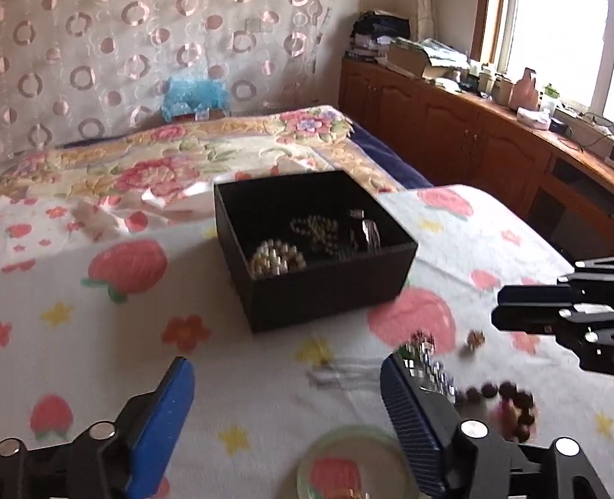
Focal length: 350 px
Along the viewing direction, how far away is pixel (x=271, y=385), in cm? Maybe 20.9 cm.
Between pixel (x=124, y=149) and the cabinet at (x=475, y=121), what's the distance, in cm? Close to 144.9 cm.
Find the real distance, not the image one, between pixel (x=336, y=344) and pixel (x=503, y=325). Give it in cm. Around 11.7 cm, point to point.
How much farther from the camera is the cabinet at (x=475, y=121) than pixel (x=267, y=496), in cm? I'd say 119.0 cm.
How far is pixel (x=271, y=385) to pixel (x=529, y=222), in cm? My estimate is 144.3 cm.
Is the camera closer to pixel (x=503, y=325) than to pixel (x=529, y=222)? yes
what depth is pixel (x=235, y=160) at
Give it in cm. Around 110.0 cm.
